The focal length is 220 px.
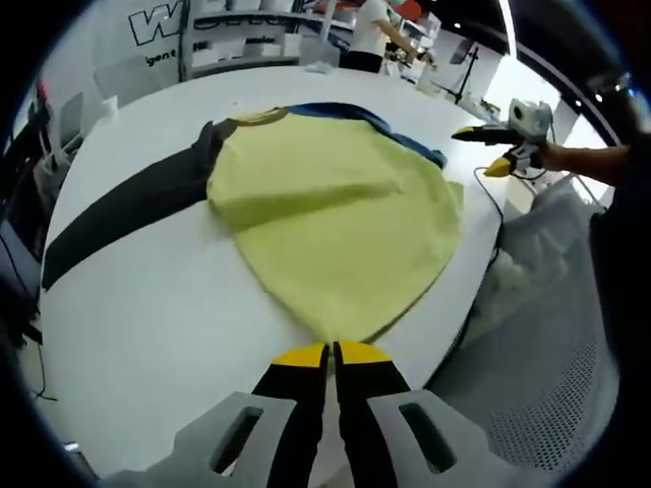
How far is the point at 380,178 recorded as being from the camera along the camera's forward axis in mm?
273

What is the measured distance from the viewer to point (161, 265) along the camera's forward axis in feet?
0.510

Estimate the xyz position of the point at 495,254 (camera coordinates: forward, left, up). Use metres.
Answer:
(0.256, -0.252, -0.016)

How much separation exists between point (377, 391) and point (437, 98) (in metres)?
1.885

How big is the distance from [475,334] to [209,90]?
84.2cm

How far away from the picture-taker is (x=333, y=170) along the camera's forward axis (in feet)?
0.884

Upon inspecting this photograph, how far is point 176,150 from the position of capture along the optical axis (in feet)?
0.851

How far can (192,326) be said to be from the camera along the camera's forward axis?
135mm

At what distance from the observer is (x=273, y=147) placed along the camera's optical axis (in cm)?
28.8

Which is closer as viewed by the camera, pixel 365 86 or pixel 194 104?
pixel 194 104

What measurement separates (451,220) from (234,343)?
0.938 ft

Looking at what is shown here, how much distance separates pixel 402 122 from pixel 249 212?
19.91 inches

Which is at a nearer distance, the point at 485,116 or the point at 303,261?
the point at 303,261

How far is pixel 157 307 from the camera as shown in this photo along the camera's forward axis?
0.133m

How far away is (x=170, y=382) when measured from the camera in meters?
0.102

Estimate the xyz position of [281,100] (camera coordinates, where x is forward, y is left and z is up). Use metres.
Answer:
(0.444, 0.120, 0.359)

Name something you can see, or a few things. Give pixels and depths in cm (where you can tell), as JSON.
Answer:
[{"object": "brownish collar", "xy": [254, 119], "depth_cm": 34.1}, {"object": "person", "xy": [371, 31]}, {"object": "dark sleeve", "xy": [122, 208]}, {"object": "white round table", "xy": [153, 305], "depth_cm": 13.3}, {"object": "garment", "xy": [336, 229], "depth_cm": 21.6}]

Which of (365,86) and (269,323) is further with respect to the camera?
(365,86)
